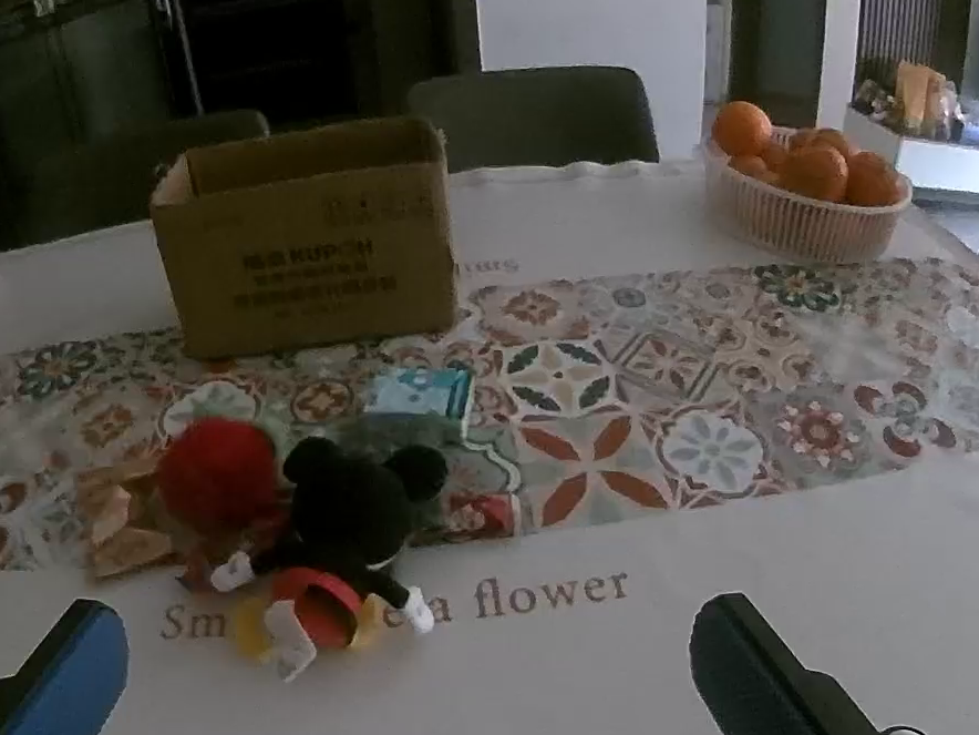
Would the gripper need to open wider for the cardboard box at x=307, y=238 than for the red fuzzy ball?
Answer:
yes
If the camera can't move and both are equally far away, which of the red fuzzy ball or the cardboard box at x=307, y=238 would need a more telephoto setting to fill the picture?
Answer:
the red fuzzy ball
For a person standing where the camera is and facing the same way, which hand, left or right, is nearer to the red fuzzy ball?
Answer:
left
